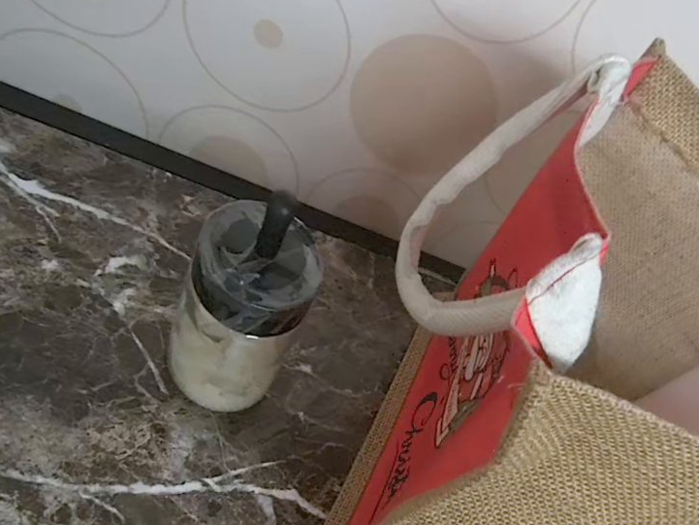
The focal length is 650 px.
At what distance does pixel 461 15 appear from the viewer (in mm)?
437

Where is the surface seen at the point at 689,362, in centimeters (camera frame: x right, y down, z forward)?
(24.3, 6.6, 42.9)

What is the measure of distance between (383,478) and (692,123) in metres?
0.252

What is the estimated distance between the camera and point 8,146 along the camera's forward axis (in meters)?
0.461

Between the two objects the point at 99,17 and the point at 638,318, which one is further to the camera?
the point at 99,17

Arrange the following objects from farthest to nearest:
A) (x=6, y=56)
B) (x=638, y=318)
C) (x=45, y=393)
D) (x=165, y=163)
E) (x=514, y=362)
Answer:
(x=165, y=163)
(x=6, y=56)
(x=638, y=318)
(x=45, y=393)
(x=514, y=362)

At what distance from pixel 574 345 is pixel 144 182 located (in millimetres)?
340

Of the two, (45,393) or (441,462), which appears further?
(45,393)

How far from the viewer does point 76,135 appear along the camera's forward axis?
1.612ft

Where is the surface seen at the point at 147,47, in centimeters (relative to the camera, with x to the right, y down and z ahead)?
(-12.6, -12.6, 48.3)

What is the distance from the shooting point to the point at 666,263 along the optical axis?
391mm

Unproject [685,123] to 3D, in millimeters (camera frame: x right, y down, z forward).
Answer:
(177, -67, 336)

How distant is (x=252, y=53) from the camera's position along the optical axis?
18.74 inches

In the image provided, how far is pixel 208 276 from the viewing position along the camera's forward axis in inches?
12.83

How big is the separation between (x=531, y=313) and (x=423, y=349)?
26.9 centimetres

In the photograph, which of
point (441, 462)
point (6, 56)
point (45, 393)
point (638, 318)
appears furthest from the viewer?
point (6, 56)

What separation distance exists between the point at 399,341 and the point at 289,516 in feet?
0.507

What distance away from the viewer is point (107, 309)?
0.418 m

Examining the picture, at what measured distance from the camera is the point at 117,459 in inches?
14.49

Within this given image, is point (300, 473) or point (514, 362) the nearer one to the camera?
point (514, 362)

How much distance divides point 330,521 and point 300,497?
2.3 cm

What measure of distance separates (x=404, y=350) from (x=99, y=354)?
20.2 centimetres

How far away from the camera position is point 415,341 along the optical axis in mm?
482
